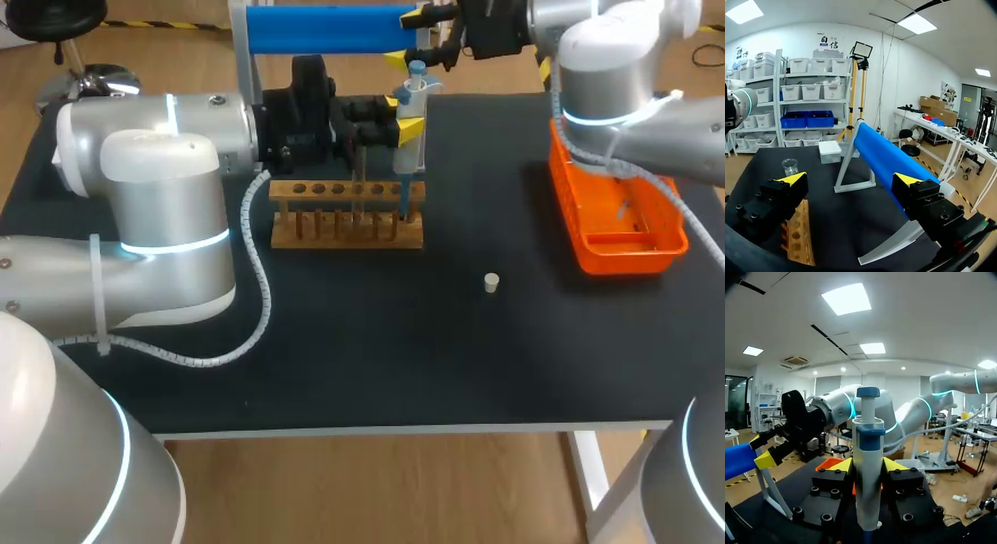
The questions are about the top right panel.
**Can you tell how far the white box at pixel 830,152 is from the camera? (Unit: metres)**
Roughly 0.561 m from the viewpoint.

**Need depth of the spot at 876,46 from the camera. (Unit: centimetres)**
It's about 208.2 cm away.

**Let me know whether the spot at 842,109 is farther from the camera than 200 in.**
no

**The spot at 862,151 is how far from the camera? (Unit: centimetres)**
The depth is 29.0 cm.

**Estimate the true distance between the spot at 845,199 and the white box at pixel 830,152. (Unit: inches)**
My estimate is 9.8 in.

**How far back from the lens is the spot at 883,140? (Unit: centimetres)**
It's 23.2 cm away.

